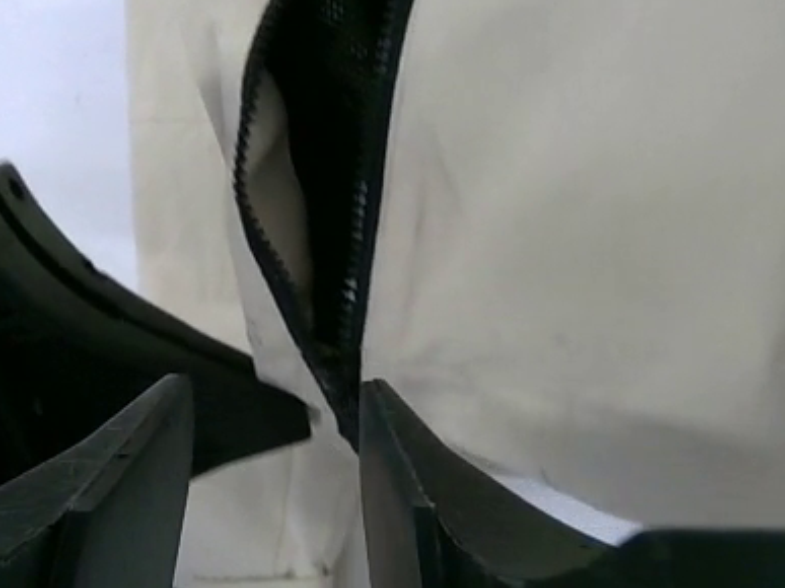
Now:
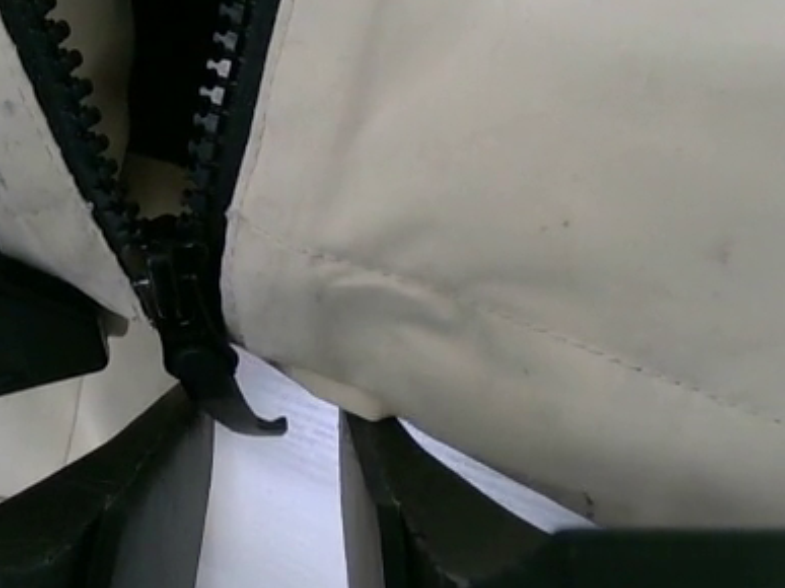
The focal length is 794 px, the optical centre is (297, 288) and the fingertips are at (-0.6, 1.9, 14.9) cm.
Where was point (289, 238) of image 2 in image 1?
[388, 357]
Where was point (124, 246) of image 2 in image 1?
[316, 368]
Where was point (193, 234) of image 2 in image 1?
[346, 362]
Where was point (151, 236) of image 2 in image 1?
[327, 364]
